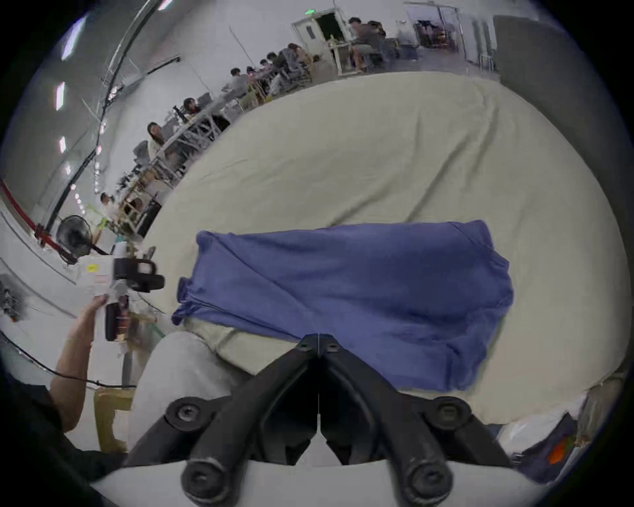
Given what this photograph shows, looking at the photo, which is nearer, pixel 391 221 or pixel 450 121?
pixel 391 221

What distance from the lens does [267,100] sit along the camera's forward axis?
355.2 cm

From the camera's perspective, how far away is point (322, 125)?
51.7cm

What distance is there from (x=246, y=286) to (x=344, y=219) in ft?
0.662

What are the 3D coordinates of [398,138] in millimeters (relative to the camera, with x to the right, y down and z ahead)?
(190, -270, 359)

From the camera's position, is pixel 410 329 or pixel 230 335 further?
pixel 230 335

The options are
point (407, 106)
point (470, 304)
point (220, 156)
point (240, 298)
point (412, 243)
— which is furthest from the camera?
point (220, 156)

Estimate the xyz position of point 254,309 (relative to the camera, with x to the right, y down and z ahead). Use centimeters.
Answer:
(-9.9, 8.9, 28.1)

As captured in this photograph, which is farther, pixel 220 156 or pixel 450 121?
pixel 220 156

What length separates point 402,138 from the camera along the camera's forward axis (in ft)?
1.163

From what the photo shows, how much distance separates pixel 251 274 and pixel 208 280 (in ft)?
0.405

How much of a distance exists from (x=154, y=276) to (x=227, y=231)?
204mm

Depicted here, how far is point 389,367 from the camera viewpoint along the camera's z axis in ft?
0.577

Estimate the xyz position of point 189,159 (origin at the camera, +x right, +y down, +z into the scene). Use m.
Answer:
(-1.908, -1.405, 2.151)

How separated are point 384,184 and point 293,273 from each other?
0.731 ft

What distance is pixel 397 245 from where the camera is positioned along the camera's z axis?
0.768 feet

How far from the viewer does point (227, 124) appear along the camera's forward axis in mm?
2333

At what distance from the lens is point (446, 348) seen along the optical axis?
161 mm

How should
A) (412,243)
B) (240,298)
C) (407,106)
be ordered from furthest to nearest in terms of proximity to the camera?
(407,106)
(240,298)
(412,243)

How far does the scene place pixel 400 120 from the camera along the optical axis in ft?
1.294

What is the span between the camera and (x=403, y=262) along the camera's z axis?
0.734ft

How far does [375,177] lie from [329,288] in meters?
0.224

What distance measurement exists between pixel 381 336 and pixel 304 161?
420 millimetres
